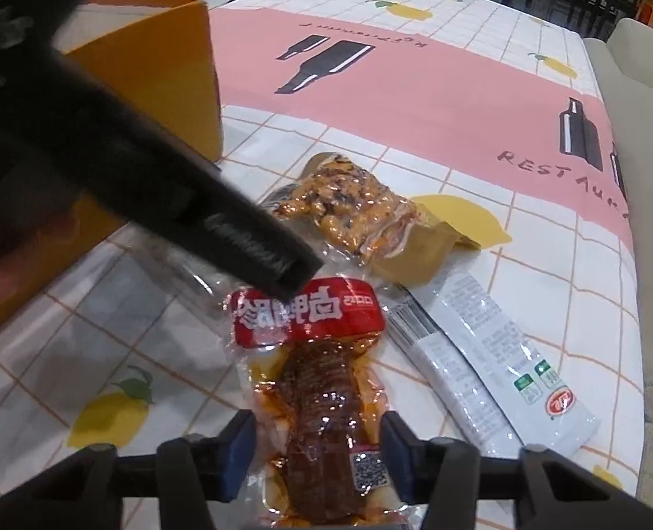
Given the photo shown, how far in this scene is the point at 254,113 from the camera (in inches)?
13.13

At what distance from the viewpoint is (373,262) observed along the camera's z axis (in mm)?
197

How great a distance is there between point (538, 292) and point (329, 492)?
165 millimetres

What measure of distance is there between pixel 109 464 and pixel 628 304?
275mm

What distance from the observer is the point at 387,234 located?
0.20m

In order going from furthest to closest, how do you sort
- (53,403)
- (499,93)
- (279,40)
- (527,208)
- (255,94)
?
(279,40) > (499,93) > (255,94) > (527,208) > (53,403)

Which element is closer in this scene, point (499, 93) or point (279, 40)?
point (499, 93)

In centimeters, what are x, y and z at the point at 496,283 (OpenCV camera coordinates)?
(9.3, 0.8, 22.3)

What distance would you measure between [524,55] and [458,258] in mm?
456

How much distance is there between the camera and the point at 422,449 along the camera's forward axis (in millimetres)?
93

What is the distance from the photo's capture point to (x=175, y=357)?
186 millimetres

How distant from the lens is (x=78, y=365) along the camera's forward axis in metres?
0.18

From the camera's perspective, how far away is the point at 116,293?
20.9 cm

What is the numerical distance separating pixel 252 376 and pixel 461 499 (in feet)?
0.32

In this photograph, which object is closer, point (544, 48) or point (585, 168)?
point (585, 168)

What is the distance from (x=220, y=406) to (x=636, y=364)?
222 mm

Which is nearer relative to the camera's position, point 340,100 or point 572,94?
point 340,100

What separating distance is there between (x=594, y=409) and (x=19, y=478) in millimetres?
275

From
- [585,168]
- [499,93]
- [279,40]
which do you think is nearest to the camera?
[585,168]

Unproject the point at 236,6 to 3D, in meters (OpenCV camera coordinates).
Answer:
(-0.139, -0.419, 0.586)

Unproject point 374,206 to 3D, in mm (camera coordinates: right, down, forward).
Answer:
(24, -30, 218)

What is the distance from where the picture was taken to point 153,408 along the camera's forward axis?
0.555 ft

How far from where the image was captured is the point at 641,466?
6.37 inches
